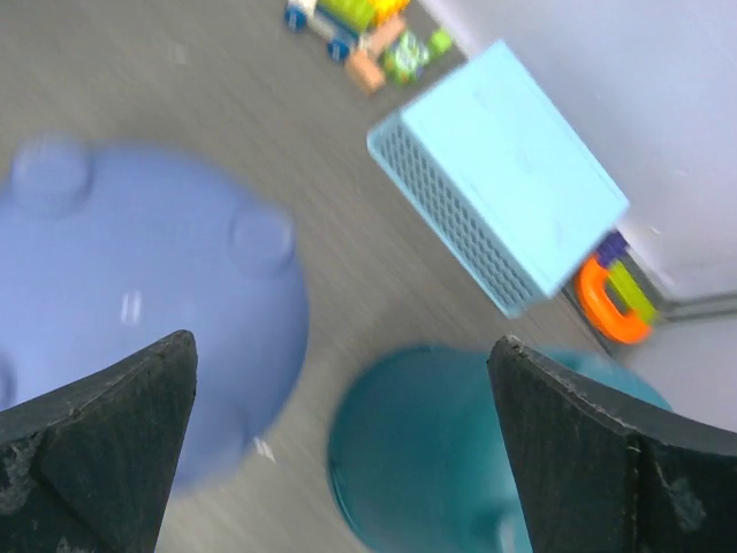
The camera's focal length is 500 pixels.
The z-distance from the camera to the orange toy at column 601, row 302 is 0.649 m.
The z-distance from the camera to the pale crate at column 503, row 173 is 0.560 m.
The z-distance from the camera to the point at column 527, row 134 is 0.580 m.
